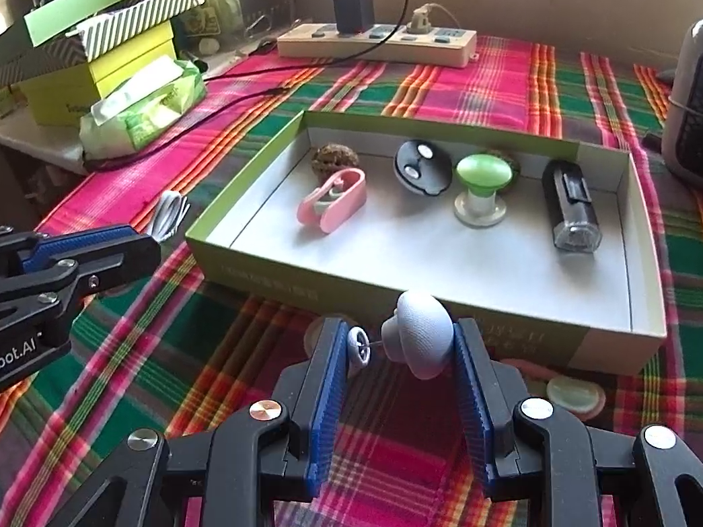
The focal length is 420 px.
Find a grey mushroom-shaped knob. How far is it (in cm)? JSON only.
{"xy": [420, 331], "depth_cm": 10.6}
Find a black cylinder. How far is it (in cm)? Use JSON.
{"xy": [570, 206], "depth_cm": 22.7}
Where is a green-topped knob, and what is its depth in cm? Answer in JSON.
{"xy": [483, 180], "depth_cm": 23.2}
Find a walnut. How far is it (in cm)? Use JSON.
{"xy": [333, 159], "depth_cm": 26.8}
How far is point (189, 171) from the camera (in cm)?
31.9
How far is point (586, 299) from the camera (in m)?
0.202
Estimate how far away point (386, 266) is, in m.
0.229
